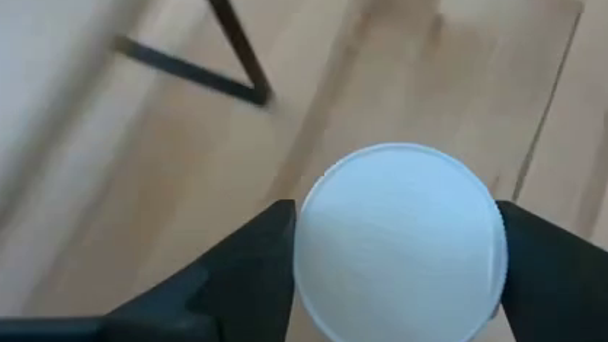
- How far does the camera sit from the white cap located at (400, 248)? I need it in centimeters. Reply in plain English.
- It's about 9.4 cm away.
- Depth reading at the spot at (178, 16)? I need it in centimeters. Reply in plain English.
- About 31.8 cm.
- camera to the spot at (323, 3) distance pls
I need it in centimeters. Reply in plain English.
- About 30.5 cm from the camera.
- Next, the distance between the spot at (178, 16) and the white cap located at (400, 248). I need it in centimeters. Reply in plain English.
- Around 27.3 cm.
